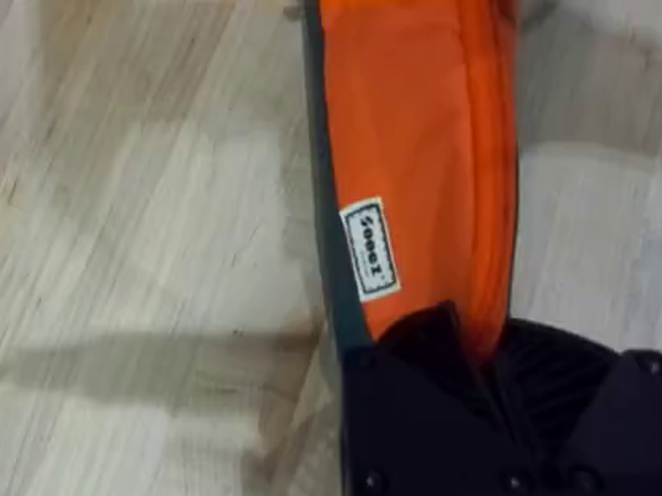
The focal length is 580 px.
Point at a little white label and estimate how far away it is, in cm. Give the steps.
Pixel: (368, 232)
Endpoints: (360, 202), (381, 295)
Size in pixels = sqrt((381 - 360)^2 + (295 - 202)^2) = 95 px
Actual size: about 3.6 cm
Depth = focal length * actual size / size in pixels = 580 * 3.6 / 95 = 22.0 cm
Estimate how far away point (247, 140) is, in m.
0.272
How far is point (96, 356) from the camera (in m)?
0.245
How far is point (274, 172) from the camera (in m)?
0.271
